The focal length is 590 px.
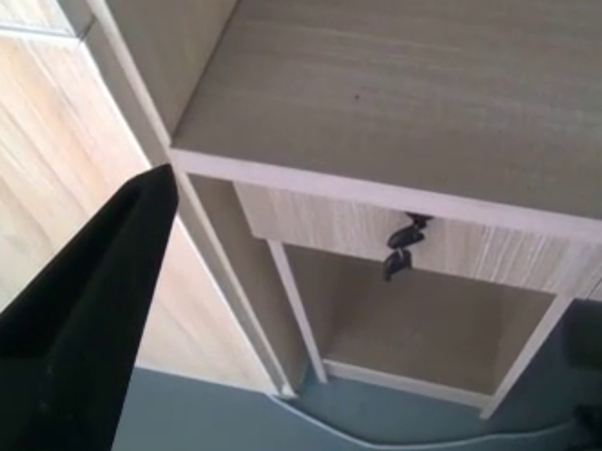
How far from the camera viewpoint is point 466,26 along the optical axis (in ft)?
1.41

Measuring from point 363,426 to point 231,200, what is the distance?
617 mm

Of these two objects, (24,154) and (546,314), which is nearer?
(24,154)

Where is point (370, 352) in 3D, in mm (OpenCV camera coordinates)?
(110, 197, 927)

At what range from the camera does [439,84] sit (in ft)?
1.33

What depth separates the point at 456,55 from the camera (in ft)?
1.37

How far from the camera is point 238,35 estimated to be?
1.461 feet

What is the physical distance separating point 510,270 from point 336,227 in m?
0.14

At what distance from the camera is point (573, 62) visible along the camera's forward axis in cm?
40.9

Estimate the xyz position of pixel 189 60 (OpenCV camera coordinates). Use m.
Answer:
(-0.076, -0.114, 0.415)

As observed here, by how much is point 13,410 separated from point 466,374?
891 mm

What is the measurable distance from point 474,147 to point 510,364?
441 millimetres

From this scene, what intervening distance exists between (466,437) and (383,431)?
0.14 meters

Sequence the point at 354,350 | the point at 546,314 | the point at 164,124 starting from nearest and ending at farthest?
the point at 164,124
the point at 546,314
the point at 354,350

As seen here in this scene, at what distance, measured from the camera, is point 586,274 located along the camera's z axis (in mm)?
447

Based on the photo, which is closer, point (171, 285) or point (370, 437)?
point (171, 285)

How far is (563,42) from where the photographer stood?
0.42 metres

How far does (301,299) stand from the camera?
0.71 metres

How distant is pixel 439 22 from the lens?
0.43m

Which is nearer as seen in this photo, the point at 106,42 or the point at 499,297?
the point at 106,42

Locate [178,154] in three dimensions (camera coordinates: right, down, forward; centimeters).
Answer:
(-8.2, -4.8, 40.9)

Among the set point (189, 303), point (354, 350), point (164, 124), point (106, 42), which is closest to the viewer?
point (106, 42)

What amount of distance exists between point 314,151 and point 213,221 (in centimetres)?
14.4
